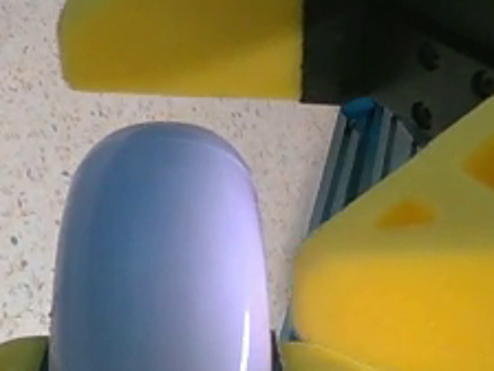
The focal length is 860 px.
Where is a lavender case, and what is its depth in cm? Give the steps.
Location: (157, 367)
Edge pixels: (47, 365), (274, 365)
Size in the image = 274 - 47 = 227 px
True size ≈ 1.9 cm
Distance from the camera = focal length · true size / size in the image = 860 · 1.9 / 227 = 7.2 cm
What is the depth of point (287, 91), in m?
0.193
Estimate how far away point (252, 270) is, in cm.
7.6
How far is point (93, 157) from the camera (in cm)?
8.4
